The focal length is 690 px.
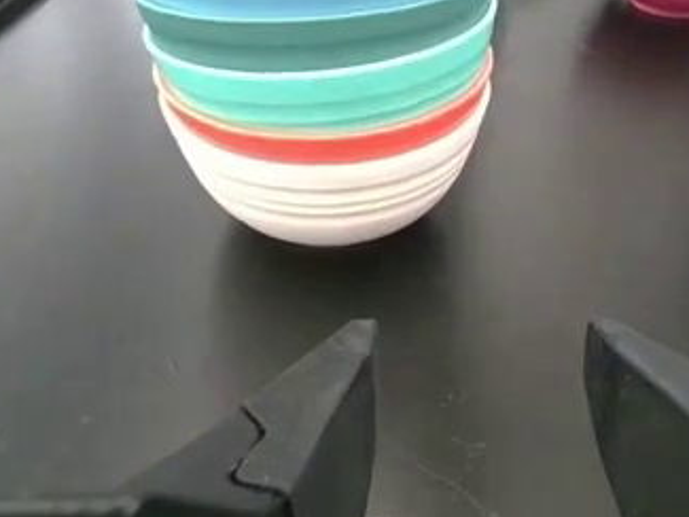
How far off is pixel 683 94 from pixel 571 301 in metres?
0.226

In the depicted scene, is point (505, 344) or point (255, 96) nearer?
point (255, 96)

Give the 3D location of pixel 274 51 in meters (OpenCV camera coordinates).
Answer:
(-0.023, -0.070, 0.234)

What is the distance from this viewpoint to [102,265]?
0.340 metres

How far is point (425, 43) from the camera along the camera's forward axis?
240mm

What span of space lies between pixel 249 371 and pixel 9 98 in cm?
28.8

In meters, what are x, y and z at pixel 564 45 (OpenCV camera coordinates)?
(0.166, -0.161, 0.497)

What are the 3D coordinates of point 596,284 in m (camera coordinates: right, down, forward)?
(0.119, 0.012, 0.313)

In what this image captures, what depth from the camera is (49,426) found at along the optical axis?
10.82 inches

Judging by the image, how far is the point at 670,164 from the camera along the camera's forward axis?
381mm

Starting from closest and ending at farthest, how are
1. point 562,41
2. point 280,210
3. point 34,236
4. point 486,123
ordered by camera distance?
point 280,210, point 34,236, point 486,123, point 562,41

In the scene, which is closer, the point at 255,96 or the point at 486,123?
the point at 255,96

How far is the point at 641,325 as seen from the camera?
294 mm

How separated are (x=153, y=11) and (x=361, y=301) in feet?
0.481

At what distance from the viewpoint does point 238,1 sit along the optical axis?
8.80 inches

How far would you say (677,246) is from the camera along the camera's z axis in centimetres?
33.0

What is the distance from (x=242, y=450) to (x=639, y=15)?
573 millimetres

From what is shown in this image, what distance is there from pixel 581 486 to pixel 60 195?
0.298 metres

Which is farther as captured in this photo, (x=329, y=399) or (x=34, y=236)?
(x=34, y=236)

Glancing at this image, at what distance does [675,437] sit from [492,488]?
0.181 metres

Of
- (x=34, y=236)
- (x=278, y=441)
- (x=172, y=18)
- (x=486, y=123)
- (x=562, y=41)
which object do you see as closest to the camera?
(x=278, y=441)

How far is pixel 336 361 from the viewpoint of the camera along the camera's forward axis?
0.089 metres

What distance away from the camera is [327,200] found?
10.71 inches
